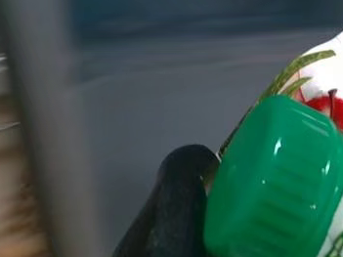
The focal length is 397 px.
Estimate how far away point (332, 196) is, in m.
0.060
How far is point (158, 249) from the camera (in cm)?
6.1
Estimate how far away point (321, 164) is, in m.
0.060
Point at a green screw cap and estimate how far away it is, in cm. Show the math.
Location: (280, 188)
Edges: (220, 164), (333, 216)
Apparent size = √((333 − 220)² + (216 − 164)²) = 124 px
True size ≈ 2.0 cm
Depth = focal length × true size ÷ apparent size = 397 × 2.0 ÷ 124 = 6.4 cm
